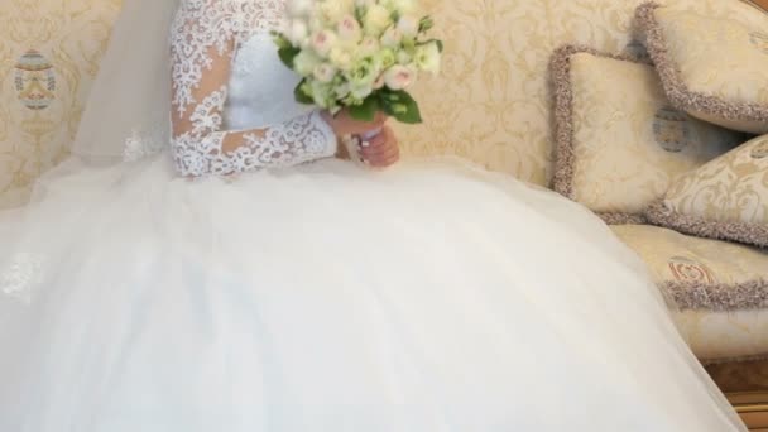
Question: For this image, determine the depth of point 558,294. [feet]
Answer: 7 ft

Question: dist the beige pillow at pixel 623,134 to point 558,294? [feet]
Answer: 3 ft

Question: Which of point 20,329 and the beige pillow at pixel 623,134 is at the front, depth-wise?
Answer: Point 20,329

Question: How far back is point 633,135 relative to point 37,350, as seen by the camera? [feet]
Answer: 3 ft

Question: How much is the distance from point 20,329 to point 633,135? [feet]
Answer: 5 ft

